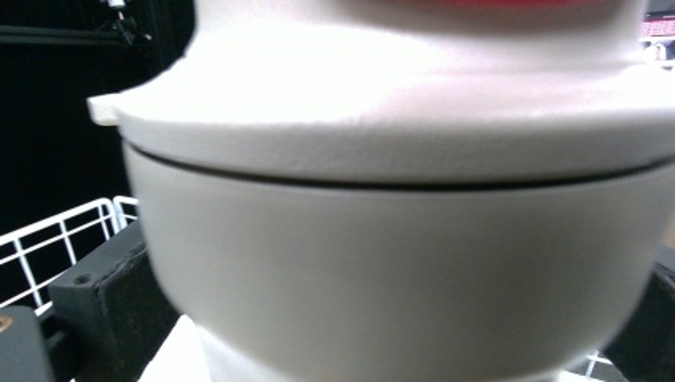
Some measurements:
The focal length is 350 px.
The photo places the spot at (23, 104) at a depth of 0.84 m.
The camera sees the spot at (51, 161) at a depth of 0.90 m.
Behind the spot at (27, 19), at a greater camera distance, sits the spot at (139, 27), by 0.13 m.
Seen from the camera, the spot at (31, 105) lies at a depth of 0.86 m.
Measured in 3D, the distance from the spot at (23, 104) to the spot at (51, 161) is 0.15 m.
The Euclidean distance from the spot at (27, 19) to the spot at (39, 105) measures 0.20 m.
